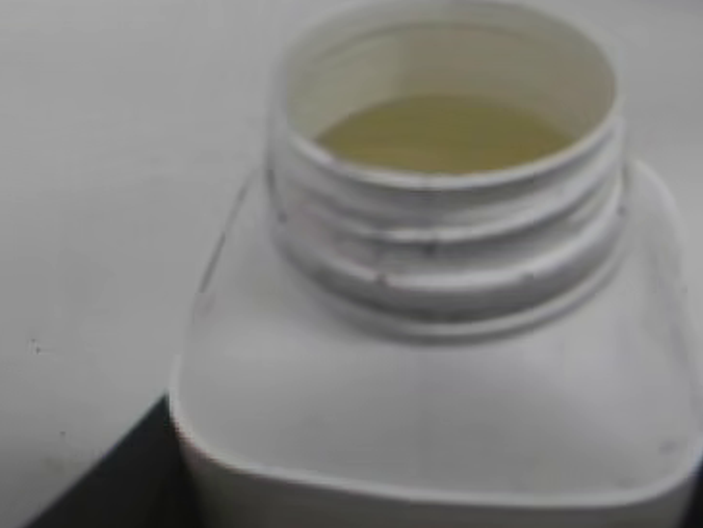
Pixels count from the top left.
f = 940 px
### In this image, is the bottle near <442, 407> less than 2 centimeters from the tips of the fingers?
no

